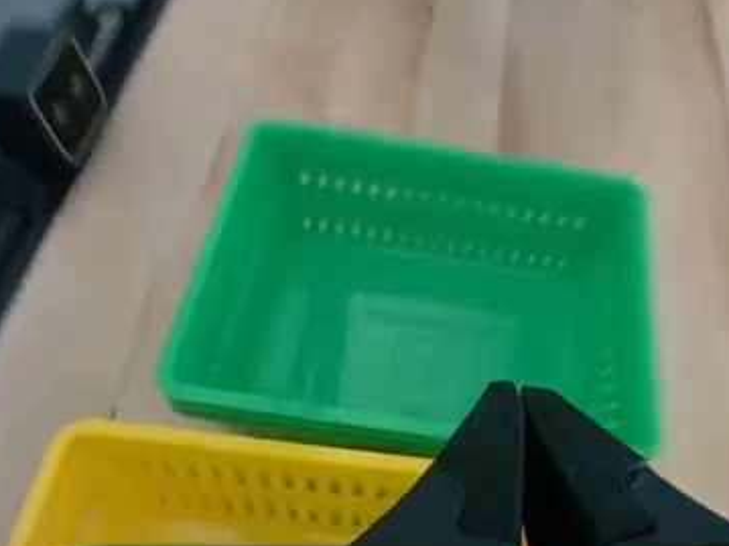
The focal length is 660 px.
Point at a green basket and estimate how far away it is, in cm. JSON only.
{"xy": [417, 270], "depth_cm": 30.3}
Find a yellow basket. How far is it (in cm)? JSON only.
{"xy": [143, 486], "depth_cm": 20.4}
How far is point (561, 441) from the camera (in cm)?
8.2
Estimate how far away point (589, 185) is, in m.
0.271
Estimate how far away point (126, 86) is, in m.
0.337
